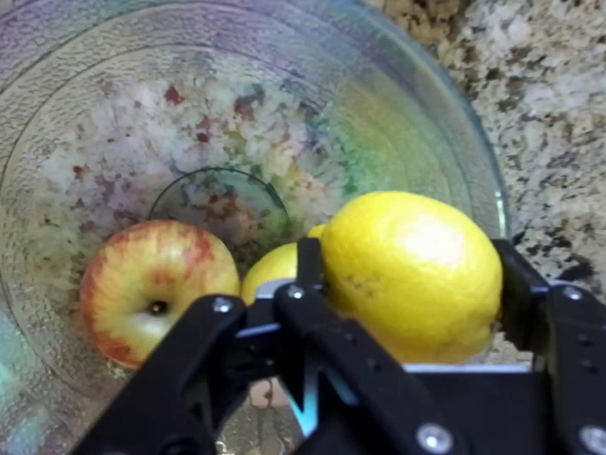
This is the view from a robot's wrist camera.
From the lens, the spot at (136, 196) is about 287 millimetres away.
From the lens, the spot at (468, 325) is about 135 millimetres away.
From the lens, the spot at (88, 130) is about 269 millimetres away.
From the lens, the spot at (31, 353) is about 279 millimetres away.
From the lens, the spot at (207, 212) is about 296 millimetres away.
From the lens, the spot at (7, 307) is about 277 millimetres away.
